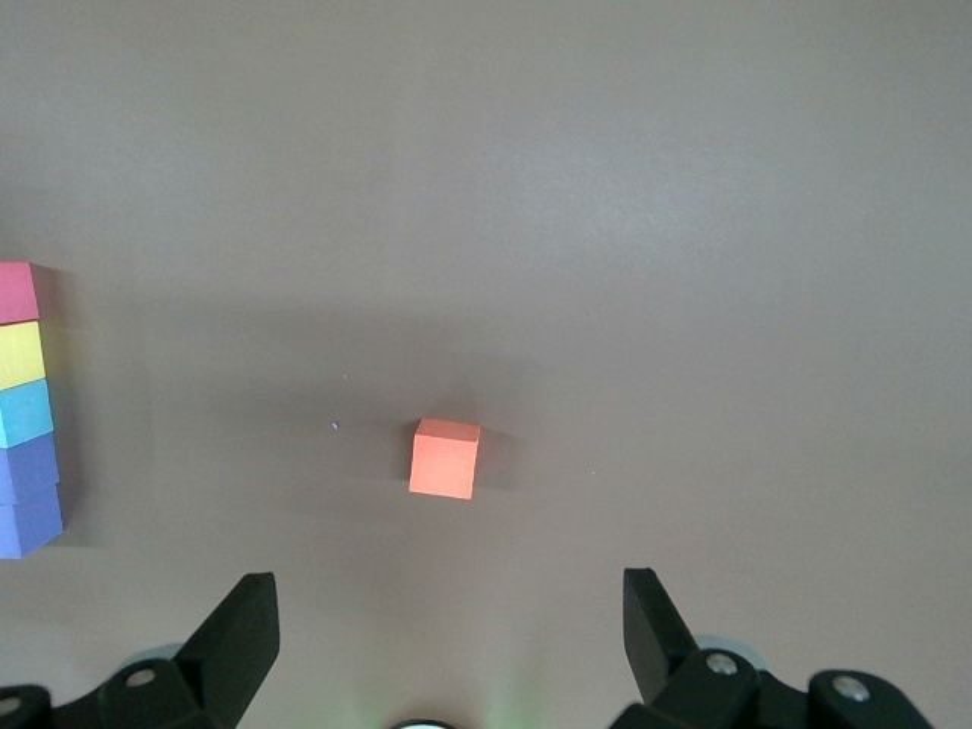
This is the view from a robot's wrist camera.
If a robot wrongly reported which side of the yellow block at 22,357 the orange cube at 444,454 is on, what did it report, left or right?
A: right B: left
B
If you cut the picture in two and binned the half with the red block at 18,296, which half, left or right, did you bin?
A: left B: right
A
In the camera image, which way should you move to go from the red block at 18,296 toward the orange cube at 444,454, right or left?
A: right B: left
A
